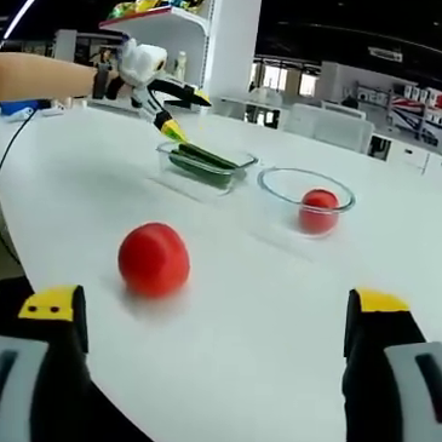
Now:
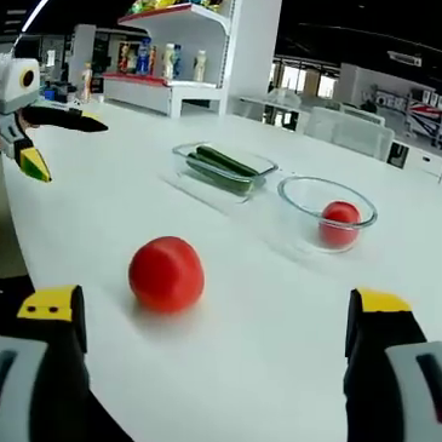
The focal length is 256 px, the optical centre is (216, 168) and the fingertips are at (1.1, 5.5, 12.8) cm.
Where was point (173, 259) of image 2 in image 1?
[159, 243]
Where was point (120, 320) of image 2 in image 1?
[111, 303]
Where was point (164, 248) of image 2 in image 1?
[150, 234]
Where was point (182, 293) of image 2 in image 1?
[169, 276]
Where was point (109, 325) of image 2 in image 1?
[102, 309]
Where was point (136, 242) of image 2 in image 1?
[123, 230]
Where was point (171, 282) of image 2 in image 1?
[158, 265]
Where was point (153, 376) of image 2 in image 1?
[144, 355]
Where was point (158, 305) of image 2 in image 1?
[146, 288]
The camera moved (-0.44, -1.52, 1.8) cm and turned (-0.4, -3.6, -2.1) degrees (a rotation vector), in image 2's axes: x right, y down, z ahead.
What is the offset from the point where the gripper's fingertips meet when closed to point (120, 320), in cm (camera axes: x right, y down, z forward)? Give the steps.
Same point in image 1: (111, 303)
Lens distortion: too large to triangulate
Depth by eye ≈ 20.3 cm
Right of the camera ≈ -9.3 cm
Down from the camera ≈ 14.7 cm
From the fingertips = (right, down, depth) - fingertips = (-9.3, 14.7, 20.3) - (1.1, 5.5, 12.8) = (-10.4, 9.2, 7.5) cm
Between the fingers? no
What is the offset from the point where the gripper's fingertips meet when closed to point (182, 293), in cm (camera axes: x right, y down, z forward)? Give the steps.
Same point in image 1: (169, 276)
Lens distortion: too large to triangulate
Depth by eye ≈ 20.5 cm
Right of the camera ≈ -3.0 cm
Down from the camera ≈ 11.0 cm
From the fingertips = (right, down, depth) - fingertips = (-3.0, 11.0, 20.5) - (1.1, 5.5, 12.8) = (-4.1, 5.5, 7.7) cm
Between the fingers? no
